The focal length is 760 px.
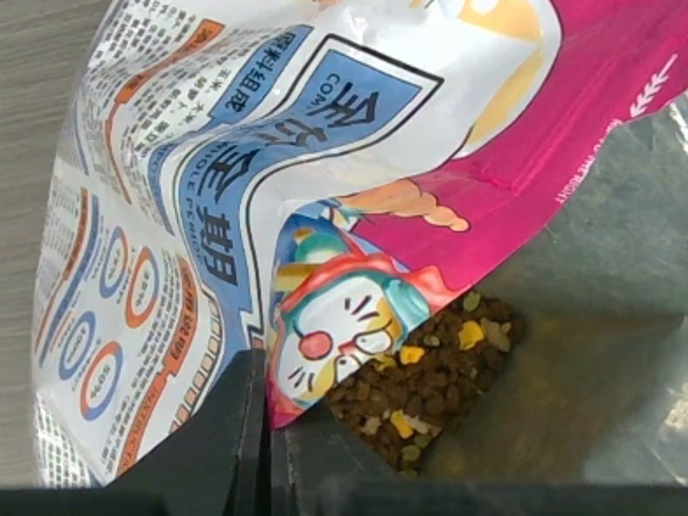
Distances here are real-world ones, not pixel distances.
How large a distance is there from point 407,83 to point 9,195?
1.115 ft

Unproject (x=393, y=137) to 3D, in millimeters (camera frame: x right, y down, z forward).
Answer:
(10, -25, 157)

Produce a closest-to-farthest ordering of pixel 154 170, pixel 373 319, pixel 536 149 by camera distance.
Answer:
1. pixel 373 319
2. pixel 536 149
3. pixel 154 170

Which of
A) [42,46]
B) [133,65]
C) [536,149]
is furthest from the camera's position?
[42,46]

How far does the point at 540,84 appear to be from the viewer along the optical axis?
15.5cm

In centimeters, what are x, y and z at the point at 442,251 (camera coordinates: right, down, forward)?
(1.6, -0.1, 13.2)

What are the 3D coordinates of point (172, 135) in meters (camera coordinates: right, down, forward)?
(-0.041, -0.029, 0.177)

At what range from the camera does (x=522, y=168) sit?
5.73 inches

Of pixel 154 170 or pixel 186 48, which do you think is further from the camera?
pixel 186 48

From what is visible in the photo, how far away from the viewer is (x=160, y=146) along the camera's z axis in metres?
0.175

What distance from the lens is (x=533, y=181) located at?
144mm

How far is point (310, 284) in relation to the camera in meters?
0.128

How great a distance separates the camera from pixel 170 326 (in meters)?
0.165

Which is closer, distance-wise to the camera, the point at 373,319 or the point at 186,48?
the point at 373,319

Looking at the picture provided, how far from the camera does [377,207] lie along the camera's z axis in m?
0.140

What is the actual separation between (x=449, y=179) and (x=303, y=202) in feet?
0.093

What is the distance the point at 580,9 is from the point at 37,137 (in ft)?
1.141

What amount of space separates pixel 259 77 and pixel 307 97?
1.5 cm

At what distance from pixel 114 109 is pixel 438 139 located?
9.0cm

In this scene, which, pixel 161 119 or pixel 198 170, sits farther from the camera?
pixel 161 119

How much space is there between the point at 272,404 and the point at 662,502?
0.266 feet

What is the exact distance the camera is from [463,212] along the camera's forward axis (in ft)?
0.458

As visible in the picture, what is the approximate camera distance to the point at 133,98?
0.193 m
